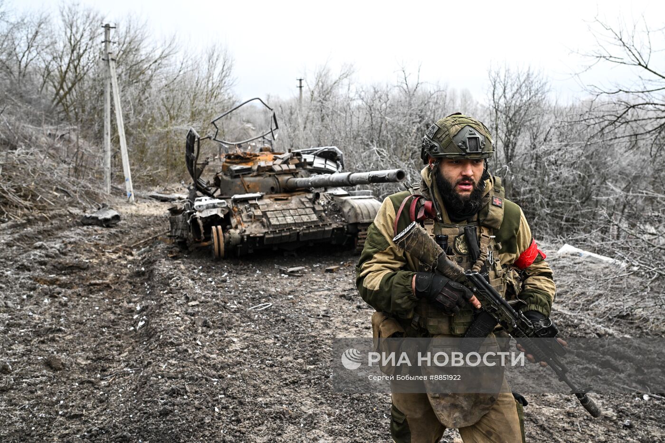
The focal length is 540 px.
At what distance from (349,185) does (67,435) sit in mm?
5715

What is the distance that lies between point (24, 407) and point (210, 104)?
998 inches

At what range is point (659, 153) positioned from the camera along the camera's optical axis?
7.42 m

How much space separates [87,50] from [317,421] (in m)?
26.0

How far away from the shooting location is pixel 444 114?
50.4ft

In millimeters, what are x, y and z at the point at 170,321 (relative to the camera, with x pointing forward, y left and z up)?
(5754, 1713, -1057)

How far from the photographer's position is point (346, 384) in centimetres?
449

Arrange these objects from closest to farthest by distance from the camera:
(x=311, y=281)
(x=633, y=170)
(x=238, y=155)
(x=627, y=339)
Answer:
(x=627, y=339) → (x=311, y=281) → (x=238, y=155) → (x=633, y=170)

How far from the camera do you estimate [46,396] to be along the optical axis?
170 inches

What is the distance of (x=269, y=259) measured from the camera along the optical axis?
29.8 ft

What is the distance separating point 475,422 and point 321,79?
25.2 meters

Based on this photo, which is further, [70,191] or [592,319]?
[70,191]

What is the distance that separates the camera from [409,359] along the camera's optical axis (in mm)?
2496

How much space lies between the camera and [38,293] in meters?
7.07

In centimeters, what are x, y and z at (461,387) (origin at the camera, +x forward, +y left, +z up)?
(241, -57, -73)

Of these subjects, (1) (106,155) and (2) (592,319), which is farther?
(1) (106,155)

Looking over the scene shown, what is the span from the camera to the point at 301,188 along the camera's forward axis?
9.52 m

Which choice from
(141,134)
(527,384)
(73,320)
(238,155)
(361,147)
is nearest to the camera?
(527,384)

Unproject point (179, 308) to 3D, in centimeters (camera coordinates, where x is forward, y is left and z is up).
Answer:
(621, 175, -100)

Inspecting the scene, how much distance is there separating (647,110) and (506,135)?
7604 mm

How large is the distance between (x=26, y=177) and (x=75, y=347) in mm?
8883

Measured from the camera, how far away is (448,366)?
2.41 meters

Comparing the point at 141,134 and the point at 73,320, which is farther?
the point at 141,134
